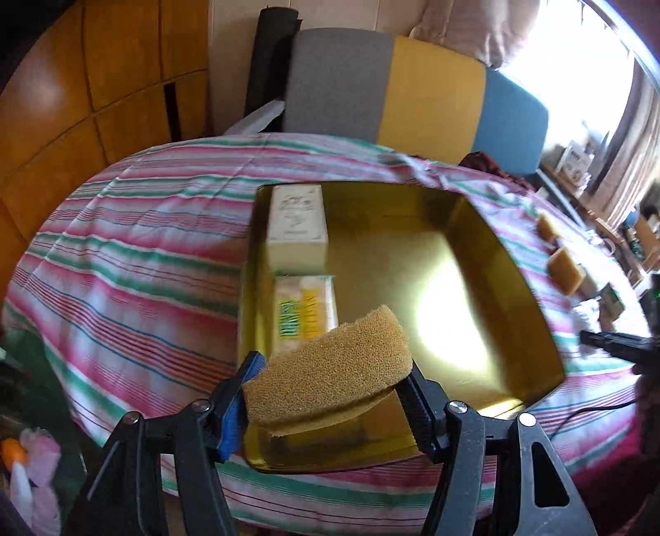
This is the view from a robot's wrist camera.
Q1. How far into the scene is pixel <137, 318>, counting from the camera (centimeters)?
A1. About 20.4 cm.

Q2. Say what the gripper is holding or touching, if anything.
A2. The gripper is holding a tan sponge.

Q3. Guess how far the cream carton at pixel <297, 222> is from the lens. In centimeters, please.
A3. Its depth is about 22.5 cm.

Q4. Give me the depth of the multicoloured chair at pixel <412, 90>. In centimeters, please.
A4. Maybe 67.4 cm.

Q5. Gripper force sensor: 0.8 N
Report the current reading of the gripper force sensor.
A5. The gripper force sensor reads 0.8 N.

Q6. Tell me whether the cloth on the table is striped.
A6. Yes, the cloth on the table has stripes.

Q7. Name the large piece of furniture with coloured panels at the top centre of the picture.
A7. It is a chair with a grey, yellow and blue backrest.

